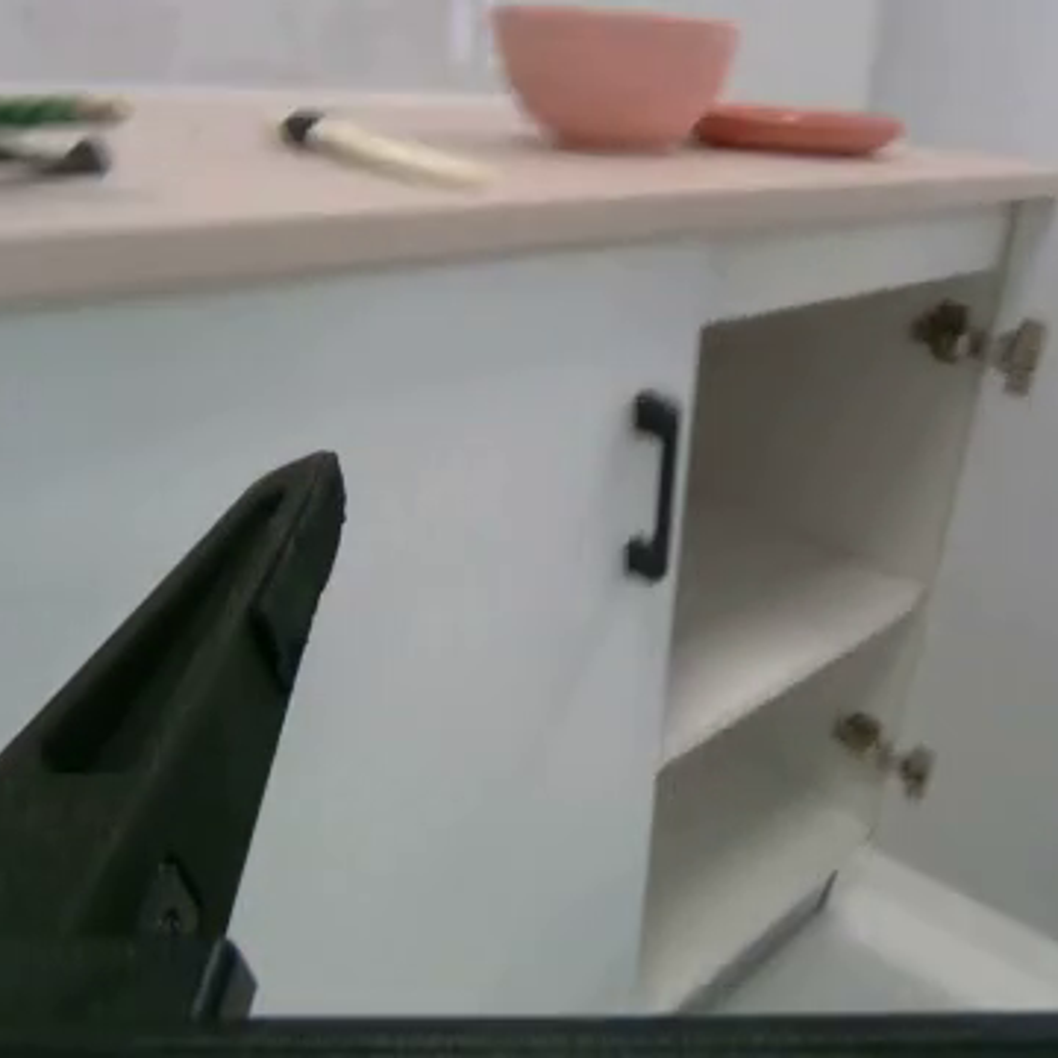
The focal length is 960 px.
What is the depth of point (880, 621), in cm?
84.8
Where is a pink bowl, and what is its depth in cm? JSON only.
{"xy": [615, 72], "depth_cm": 53.3}
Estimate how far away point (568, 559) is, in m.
0.488
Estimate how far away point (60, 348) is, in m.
0.282
